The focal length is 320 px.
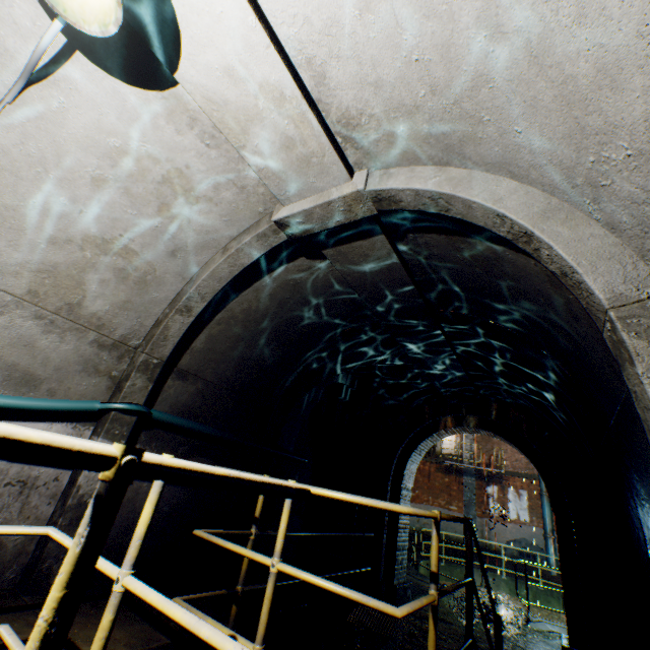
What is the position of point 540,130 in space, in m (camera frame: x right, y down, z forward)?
(1.07, -0.97, 1.62)

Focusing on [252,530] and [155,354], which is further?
[155,354]

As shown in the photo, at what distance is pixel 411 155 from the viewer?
8.40 feet

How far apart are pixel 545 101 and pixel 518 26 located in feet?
1.06

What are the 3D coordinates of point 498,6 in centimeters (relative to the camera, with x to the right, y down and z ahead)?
(72, -133, 136)

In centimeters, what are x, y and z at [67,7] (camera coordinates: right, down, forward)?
(-139, -172, 176)

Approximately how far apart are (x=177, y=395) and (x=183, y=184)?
8.24ft

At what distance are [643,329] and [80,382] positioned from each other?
432 cm

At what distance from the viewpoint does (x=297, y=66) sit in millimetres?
2320

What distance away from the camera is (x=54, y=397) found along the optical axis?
3127 mm

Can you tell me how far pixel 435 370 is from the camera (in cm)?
659

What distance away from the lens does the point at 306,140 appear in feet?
8.84

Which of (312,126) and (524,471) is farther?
(524,471)

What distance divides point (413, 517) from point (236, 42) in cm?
2194

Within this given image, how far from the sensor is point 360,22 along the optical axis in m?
1.90

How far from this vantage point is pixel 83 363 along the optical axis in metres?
3.33

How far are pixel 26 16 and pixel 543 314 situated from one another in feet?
15.2

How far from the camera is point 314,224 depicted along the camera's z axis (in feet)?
11.0

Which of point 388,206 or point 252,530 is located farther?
point 252,530

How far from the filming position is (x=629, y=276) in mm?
1479

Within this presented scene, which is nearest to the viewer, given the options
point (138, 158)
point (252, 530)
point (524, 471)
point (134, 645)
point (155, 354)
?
point (134, 645)

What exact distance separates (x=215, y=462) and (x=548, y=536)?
788 inches

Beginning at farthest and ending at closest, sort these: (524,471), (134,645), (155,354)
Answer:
(524,471) → (155,354) → (134,645)
